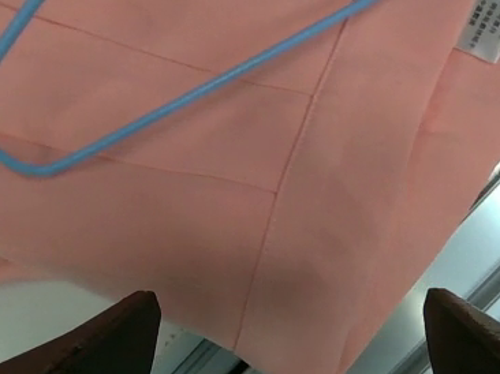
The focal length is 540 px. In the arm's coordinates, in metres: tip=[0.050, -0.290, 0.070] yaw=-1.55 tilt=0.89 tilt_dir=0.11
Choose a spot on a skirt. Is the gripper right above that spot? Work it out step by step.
Skirt: at (197, 139)
Where the gripper would land: (303, 284)
Offset right in the picture ≈ -0.038 m
Offset up in the picture ≈ 0.055 m
Picture right, in the arm's axes = (cos(yaw), sin(yaw)) = (cos(-1.55), sin(-1.55)) = (0.021, -1.000)
Picture up, in the arm's axes = (-sin(yaw), cos(yaw)) = (1.000, 0.021)
Move = offset right * picture right + offset up * picture up = -0.038 * (0.021, -1.000) + 0.055 * (1.000, 0.021) = (0.054, 0.039) m
Target = tip + move = (0.050, -0.290) + (0.054, 0.039) = (0.104, -0.251) m
Length of the move = sqrt(0.054^2 + 0.039^2) = 0.067 m
Lined up (within 0.02 m)? 0.067 >= 0.02, so no
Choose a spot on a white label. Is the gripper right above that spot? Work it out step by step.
White label: at (497, 4)
Where the gripper would land: (303, 284)
Offset right in the picture ≈ 0.073 m
Offset up in the picture ≈ 0.104 m
Picture right, in the arm's axes = (cos(yaw), sin(yaw)) = (cos(-1.55), sin(-1.55)) = (0.021, -1.000)
Picture up, in the arm's axes = (-sin(yaw), cos(yaw)) = (1.000, 0.021)
Move = offset right * picture right + offset up * picture up = 0.073 * (0.021, -1.000) + 0.104 * (1.000, 0.021) = (0.106, -0.071) m
Target = tip + move = (0.050, -0.290) + (0.106, -0.071) = (0.156, -0.361) m
Length of the move = sqrt(0.106^2 + (-0.071)^2) = 0.128 m
Lined up (within 0.02 m)? 0.128 >= 0.02, so no
